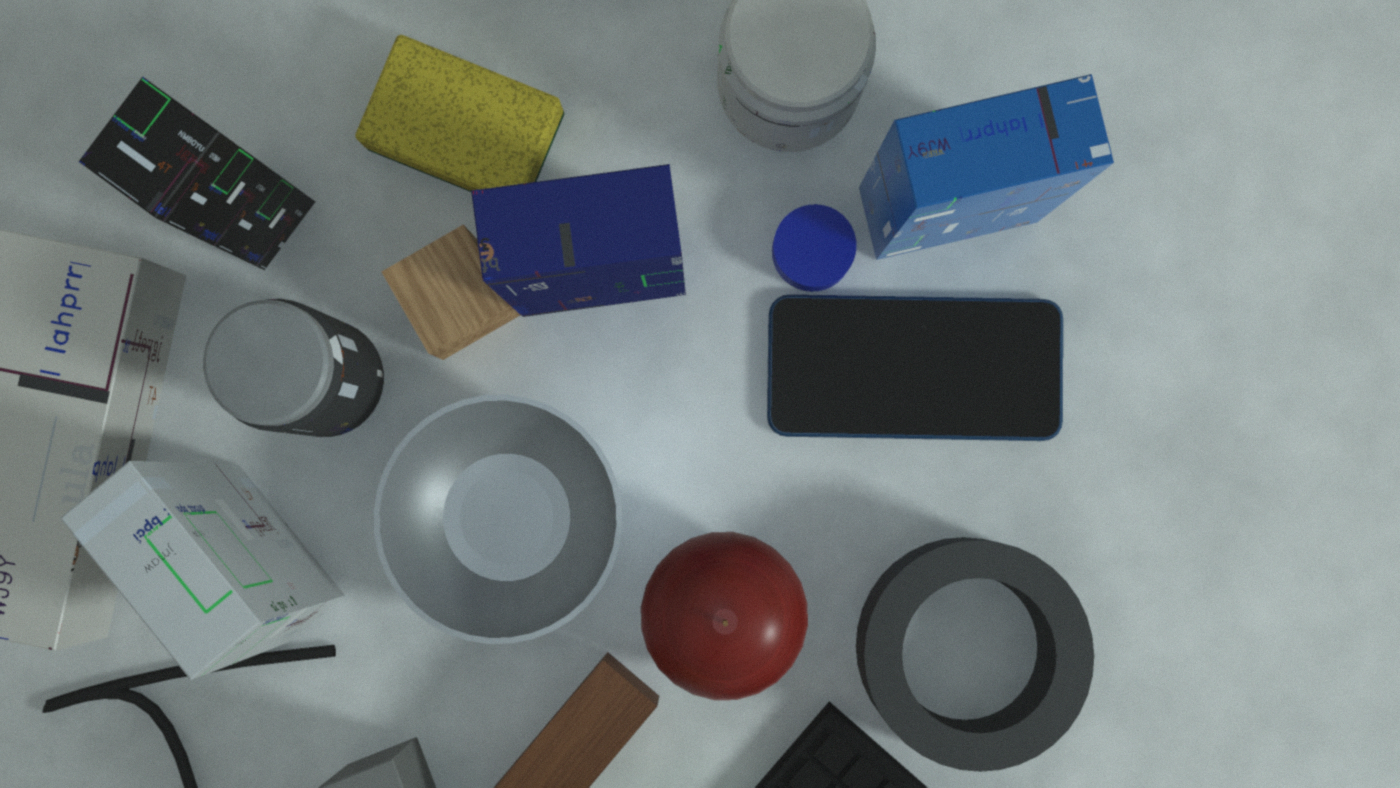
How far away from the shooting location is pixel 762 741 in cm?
86.8

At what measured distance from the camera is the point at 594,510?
0.86 m

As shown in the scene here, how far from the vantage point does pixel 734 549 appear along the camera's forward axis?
811 millimetres

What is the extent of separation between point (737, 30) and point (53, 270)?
35.0cm

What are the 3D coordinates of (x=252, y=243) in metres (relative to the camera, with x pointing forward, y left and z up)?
(0.836, 0.224, 0.075)

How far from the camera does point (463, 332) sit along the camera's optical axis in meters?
0.83

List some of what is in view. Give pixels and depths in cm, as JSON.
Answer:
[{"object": "sponge", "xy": [458, 119], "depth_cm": 85.5}]

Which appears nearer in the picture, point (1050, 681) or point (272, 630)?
point (272, 630)

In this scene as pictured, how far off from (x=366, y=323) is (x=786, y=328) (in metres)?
0.22

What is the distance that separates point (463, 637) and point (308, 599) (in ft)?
0.26

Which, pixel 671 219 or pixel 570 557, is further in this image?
pixel 570 557

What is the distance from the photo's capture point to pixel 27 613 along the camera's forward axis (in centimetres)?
80.1

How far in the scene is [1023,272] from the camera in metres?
0.88

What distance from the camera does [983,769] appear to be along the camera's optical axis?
820 millimetres

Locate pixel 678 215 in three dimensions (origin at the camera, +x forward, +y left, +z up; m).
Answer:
(0.883, 0.011, 0.094)

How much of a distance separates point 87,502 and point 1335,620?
2.026 ft

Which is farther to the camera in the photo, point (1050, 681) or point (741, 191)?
point (741, 191)

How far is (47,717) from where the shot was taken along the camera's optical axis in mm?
870
